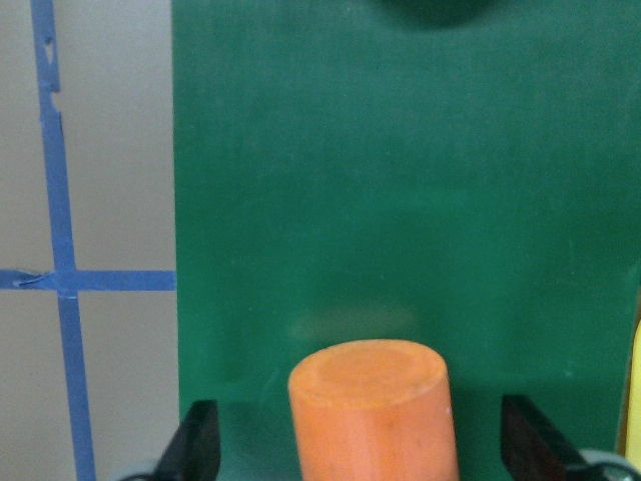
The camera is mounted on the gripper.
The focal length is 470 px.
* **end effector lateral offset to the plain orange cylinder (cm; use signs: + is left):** -0.1
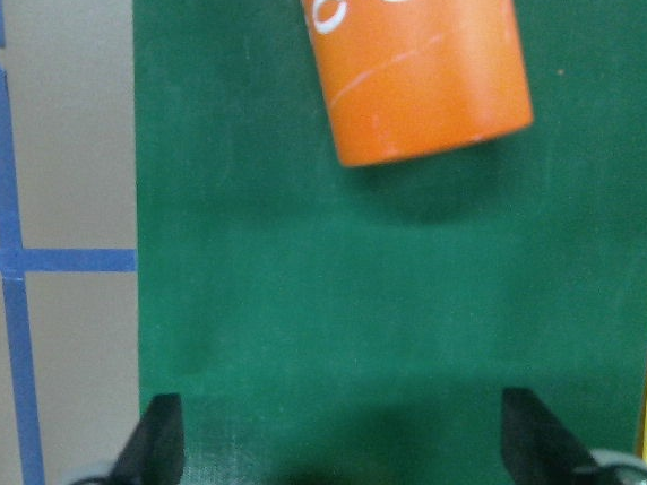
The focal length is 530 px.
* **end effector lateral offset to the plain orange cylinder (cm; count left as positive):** -1.4
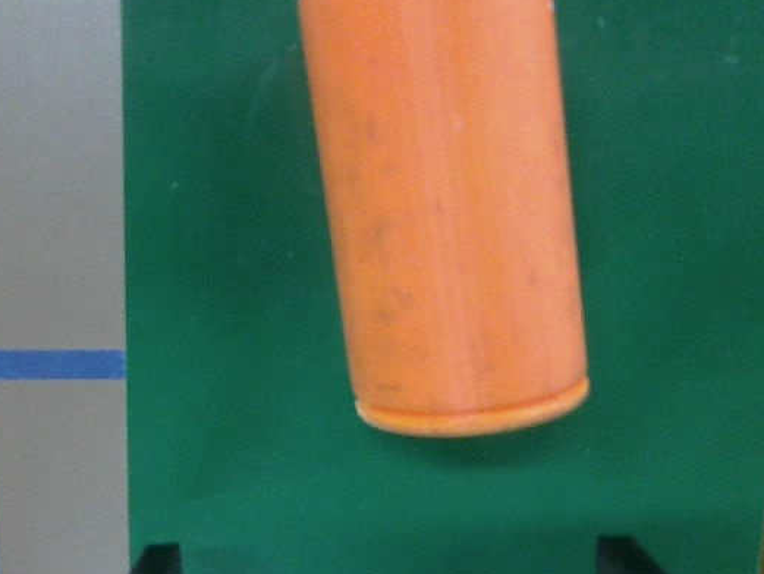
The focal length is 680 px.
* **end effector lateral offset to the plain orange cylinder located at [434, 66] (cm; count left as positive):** -0.6
